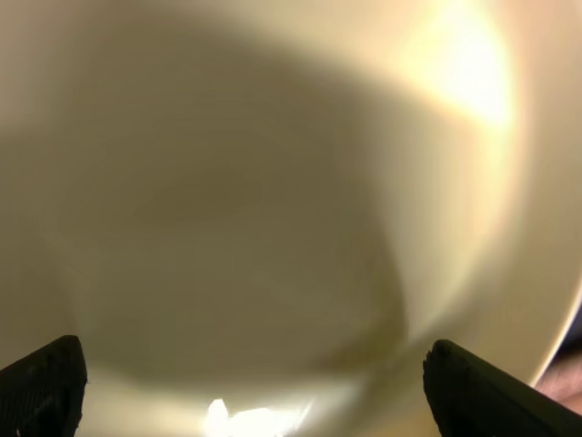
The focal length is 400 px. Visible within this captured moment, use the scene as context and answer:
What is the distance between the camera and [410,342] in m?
0.118

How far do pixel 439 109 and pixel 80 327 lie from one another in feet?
0.380

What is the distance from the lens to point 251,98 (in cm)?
10.5

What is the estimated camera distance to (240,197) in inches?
4.23

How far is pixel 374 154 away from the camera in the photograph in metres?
0.112

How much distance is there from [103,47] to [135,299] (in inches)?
2.60

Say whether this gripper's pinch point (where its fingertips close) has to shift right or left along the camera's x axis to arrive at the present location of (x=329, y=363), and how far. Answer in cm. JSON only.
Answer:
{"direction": "right", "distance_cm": 2.0}

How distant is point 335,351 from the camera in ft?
0.376

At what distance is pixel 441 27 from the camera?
0.356 ft

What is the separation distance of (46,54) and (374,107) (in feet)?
0.282

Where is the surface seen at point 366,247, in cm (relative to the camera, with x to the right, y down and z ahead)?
(2.1, 0.8, 11.4)

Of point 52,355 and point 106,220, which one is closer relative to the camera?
point 52,355

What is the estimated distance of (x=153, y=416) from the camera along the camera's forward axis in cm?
10.5

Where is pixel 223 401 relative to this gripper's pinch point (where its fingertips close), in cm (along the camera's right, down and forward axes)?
(-1.0, 1.8, 1.4)

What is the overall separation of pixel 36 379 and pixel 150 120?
65mm

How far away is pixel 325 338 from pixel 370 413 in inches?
0.99

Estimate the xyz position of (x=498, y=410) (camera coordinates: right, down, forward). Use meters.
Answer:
(0.036, 0.034, 0.072)

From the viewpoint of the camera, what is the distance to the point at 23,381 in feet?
0.222

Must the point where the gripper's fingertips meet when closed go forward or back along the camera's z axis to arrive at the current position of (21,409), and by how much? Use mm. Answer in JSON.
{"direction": "back", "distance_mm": 28}

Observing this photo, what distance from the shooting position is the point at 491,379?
0.248 ft

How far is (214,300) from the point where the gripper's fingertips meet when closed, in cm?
2.1

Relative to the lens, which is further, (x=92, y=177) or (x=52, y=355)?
(x=92, y=177)

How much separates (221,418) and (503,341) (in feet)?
0.279

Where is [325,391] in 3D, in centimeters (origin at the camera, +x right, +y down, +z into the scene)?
(1.0, 5.0, 11.4)
